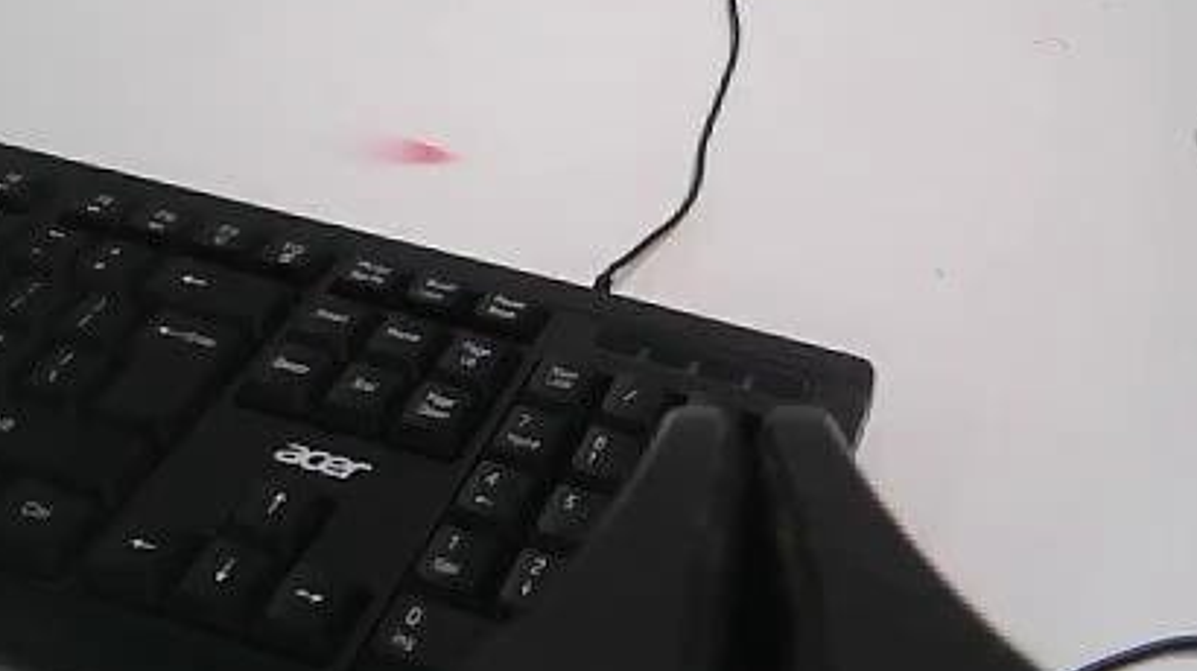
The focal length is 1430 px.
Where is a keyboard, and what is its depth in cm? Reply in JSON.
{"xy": [220, 465], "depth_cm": 31.7}
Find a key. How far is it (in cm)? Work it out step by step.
Location: (33, 535)
Opposite edges: (20, 567), (51, 489)
Size in pixels = sqrt((51 - 20)^2 + (567 - 489)^2) = 84 px
Actual size: about 1.7 cm
Distance = focal length * actual size / size in pixels = 1430 * 1.7 / 84 = 28.9 cm
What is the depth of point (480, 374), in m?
0.342
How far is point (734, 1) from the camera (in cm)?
57.7
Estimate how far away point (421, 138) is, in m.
0.477
